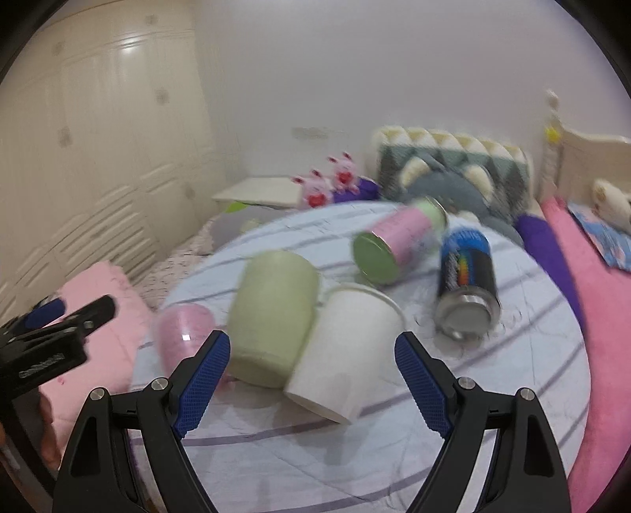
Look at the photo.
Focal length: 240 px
The white paper cup near (x=343, y=347) has a depth from the camera of 15.3 centimeters.
From the lens, the point at (x=115, y=261) is about 130.6 centimeters away.
By my estimate, the pale green cup near (x=272, y=312) is 17.8 centimeters from the camera.
The striped round quilt near (x=355, y=454) has a depth from the camera of 13.3 centimeters.
From the lens, the blue-black can near (x=467, y=280) is about 17.0 centimeters away.
